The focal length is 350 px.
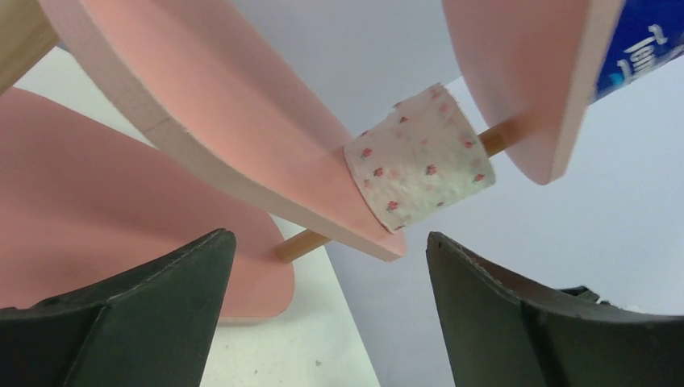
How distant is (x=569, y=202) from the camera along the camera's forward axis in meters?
0.589

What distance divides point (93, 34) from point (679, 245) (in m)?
0.731

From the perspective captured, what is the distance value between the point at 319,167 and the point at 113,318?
194mm

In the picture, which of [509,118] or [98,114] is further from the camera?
[98,114]

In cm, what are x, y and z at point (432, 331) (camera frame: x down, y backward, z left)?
(24.5, -63.7, -17.0)

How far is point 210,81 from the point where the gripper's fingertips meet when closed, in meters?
0.094

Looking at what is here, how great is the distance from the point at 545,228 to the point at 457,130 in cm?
40.4

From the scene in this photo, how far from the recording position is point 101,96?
0.372 meters

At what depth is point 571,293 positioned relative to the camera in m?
0.355

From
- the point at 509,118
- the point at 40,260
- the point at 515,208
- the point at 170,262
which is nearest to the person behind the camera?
the point at 170,262

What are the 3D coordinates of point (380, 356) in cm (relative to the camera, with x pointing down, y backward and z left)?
(30.3, -66.4, -7.7)

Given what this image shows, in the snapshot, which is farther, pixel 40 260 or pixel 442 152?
pixel 442 152

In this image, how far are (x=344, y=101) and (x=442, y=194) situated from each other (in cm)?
37.0

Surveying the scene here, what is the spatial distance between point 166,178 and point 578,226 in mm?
621

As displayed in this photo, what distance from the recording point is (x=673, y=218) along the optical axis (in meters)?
0.530

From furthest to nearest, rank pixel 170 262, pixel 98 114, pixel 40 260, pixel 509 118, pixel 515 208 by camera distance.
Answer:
pixel 515 208, pixel 98 114, pixel 509 118, pixel 40 260, pixel 170 262

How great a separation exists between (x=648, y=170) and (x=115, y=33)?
71.8 centimetres

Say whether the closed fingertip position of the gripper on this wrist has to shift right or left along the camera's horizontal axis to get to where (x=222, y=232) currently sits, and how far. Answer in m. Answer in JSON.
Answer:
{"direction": "left", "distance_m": 0.041}

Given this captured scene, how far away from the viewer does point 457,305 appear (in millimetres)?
107

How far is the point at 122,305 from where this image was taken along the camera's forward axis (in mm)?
74

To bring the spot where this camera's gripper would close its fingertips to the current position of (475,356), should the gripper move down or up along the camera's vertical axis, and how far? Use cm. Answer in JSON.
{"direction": "down", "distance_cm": 2.6}

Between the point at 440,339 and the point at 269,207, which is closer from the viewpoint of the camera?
the point at 269,207

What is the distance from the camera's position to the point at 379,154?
12.84 inches

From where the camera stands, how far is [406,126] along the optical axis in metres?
0.321

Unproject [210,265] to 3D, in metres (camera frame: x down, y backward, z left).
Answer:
(0.024, -0.123, 0.046)

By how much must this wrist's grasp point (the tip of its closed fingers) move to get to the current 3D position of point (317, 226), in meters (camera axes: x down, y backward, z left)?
(0.002, -0.073, 0.009)

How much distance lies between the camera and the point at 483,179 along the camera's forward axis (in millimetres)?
323
